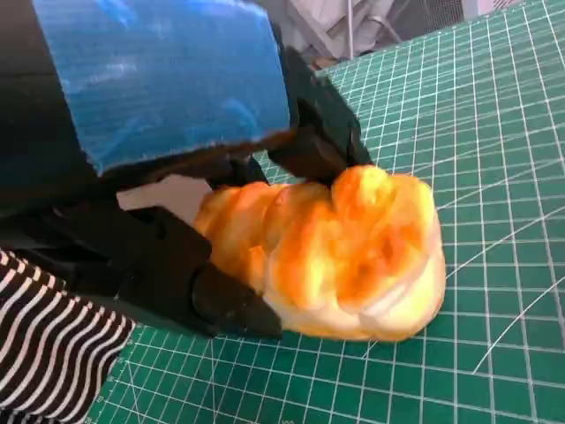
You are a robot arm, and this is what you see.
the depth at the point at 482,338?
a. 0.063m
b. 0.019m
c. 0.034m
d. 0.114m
d
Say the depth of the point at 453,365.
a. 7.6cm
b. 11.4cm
b
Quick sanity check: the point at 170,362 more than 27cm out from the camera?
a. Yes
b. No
b
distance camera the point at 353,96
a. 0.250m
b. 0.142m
a
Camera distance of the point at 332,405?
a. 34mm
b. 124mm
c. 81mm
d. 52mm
b
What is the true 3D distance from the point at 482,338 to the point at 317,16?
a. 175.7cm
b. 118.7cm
b
